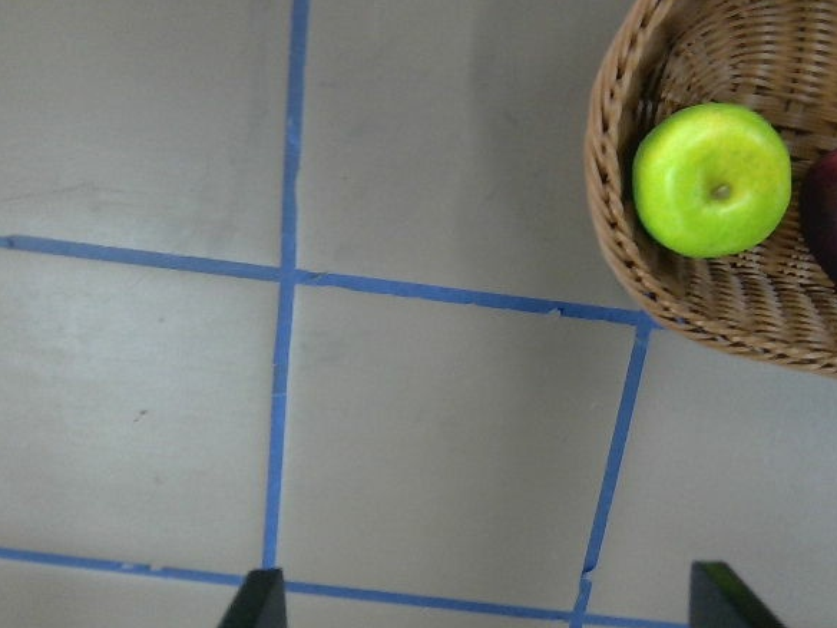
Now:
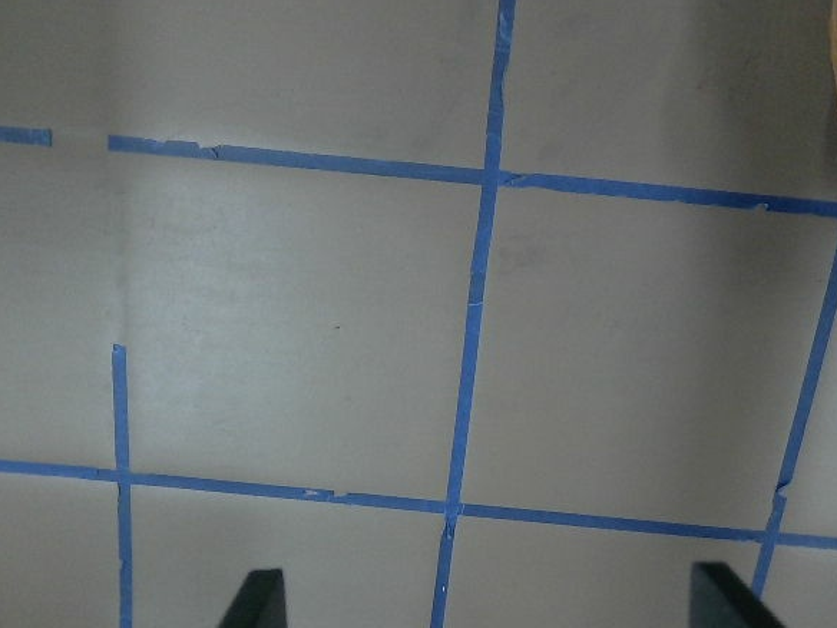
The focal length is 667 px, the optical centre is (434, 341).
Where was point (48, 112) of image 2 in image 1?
out of view
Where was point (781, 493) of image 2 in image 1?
[587, 578]
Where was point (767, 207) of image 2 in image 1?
[561, 312]
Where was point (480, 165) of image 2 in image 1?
[277, 263]
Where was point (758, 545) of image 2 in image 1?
[567, 625]
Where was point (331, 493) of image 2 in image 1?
[147, 568]
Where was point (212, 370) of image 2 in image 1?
[21, 450]
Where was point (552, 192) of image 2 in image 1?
[350, 292]
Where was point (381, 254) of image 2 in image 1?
[183, 345]
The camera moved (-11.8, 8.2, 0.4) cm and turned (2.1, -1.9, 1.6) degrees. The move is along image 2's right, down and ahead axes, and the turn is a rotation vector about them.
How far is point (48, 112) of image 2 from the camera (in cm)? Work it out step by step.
In image 1: out of view, so can't triangulate
Depth ≈ 42.8 cm
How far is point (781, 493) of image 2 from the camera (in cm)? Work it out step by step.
In image 1: (587, 578)
Lens distortion: small
Corrected for the turn = (587, 578) rotated by (-2.1, 1.9, -1.6) degrees = (620, 603)
Parallax in x = 620 − 781 = -161 px
Pixels from centre = 620 − 434 = 186 px
Depth = (focal length × move right − pixels from centre × move ahead) / parallax = (667 × (-11.8) − 186 × 0.4) / (-161) = (-7870.6 − 74.4) / (-161) = -7945 / (-161) = 49.3 cm
